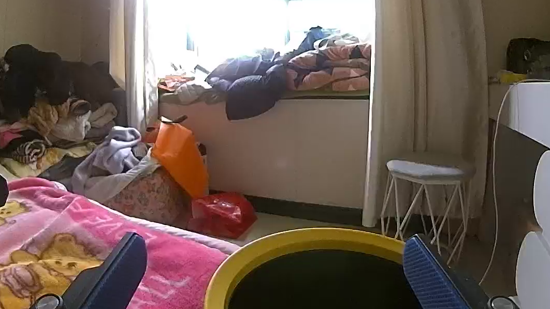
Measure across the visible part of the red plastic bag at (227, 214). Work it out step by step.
Actual size ≈ 34.9 cm
Edge pixels: (191, 209), (255, 218)
Size in pixels = √((255 - 191)² + (218 - 209)²) = 65 px
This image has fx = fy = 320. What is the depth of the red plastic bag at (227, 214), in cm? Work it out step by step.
Depth = focal length · actual size / size in pixels = 320 · 34.9 / 65 = 171.8 cm
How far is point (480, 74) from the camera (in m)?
1.109
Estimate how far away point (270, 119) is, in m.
1.685
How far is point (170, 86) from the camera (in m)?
2.039
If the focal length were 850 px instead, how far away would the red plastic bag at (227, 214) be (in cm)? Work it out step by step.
Depth = focal length · actual size / size in pixels = 850 · 34.9 / 65 = 456.4 cm
